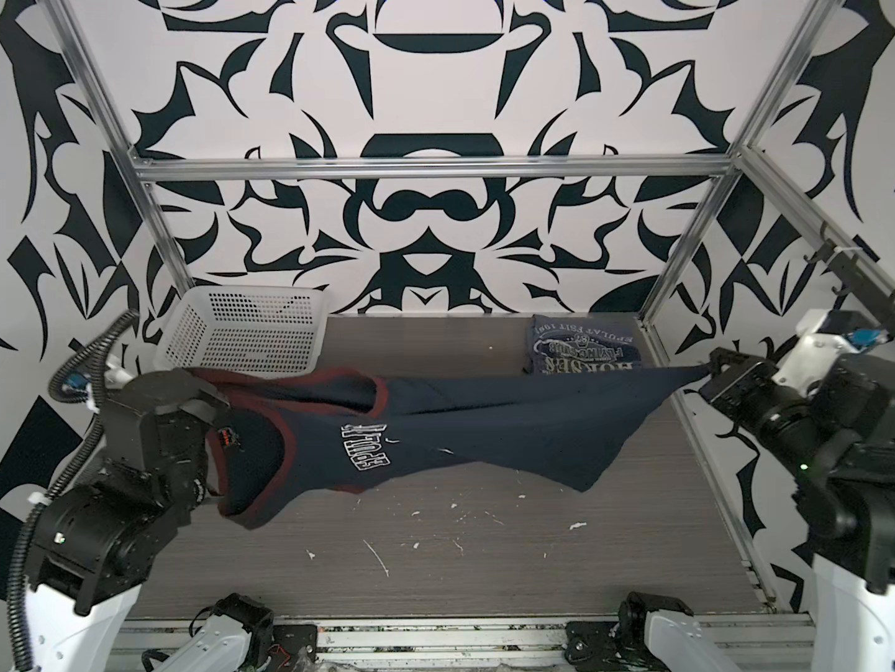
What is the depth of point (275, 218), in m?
1.058
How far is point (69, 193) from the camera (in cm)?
79.8
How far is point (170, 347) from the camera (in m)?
1.052
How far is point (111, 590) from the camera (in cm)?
35.4
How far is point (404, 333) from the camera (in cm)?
132.9
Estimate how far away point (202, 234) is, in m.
1.096
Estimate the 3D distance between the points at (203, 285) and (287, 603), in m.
0.770
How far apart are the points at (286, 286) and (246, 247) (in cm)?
13.7
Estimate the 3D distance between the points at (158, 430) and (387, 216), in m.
0.804
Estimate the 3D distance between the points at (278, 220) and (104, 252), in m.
0.349
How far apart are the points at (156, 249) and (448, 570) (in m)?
0.934
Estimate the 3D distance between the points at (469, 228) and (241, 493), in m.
0.744
